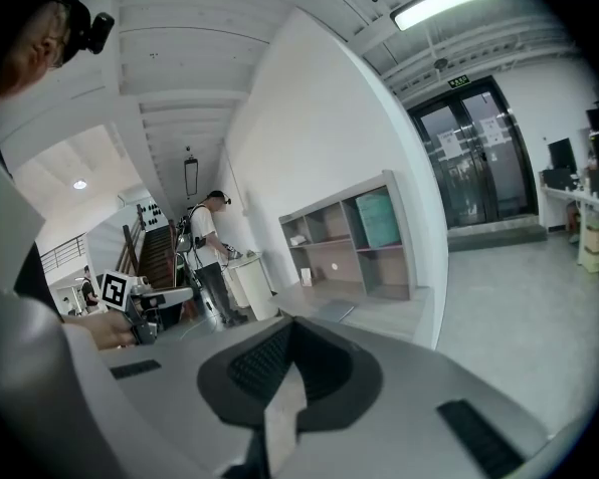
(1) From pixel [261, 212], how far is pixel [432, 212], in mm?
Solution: 1569 millimetres.
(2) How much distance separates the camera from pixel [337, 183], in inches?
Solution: 34.5 inches.
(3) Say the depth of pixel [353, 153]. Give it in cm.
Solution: 73.8 centimetres.
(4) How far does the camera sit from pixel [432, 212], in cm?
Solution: 55.3 centimetres.
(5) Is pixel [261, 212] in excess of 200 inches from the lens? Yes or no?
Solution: No.
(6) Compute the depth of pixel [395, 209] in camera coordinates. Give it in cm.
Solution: 56.9 centimetres.
